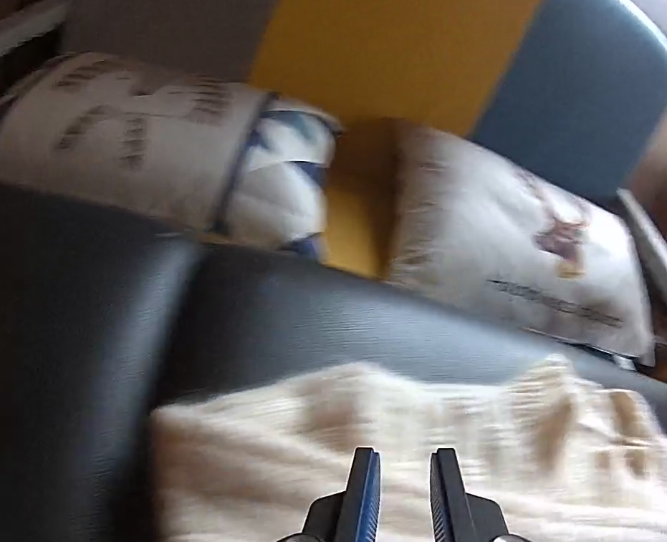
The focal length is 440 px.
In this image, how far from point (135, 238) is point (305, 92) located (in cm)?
50.8

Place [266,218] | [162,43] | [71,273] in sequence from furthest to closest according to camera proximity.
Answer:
[162,43], [266,218], [71,273]

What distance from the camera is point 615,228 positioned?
677 mm

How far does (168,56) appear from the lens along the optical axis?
62.0 centimetres

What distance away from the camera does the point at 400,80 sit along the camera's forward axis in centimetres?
65.4

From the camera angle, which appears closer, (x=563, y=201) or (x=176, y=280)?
(x=176, y=280)

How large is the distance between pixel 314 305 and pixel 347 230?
377mm

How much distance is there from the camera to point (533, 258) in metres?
0.567

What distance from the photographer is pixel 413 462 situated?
169mm

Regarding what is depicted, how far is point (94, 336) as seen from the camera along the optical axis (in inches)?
7.30

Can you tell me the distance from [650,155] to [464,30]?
76.4cm

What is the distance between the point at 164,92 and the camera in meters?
0.496

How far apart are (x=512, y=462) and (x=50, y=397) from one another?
21.8 centimetres

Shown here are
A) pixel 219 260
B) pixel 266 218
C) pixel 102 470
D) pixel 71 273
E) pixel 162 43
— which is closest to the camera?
pixel 102 470

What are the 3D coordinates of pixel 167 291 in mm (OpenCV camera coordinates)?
(-87, 8, 218)

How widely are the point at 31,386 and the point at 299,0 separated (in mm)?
630

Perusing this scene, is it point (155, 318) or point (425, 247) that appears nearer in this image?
point (155, 318)

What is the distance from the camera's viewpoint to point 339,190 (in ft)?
2.191

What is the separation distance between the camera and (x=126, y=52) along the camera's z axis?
60.8cm

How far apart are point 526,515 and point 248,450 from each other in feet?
0.438

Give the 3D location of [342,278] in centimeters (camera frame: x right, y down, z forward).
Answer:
(0.5, 0.4, 26.8)

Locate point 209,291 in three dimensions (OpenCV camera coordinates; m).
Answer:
(-0.066, 0.009, 0.228)

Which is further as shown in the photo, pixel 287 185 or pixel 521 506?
pixel 287 185
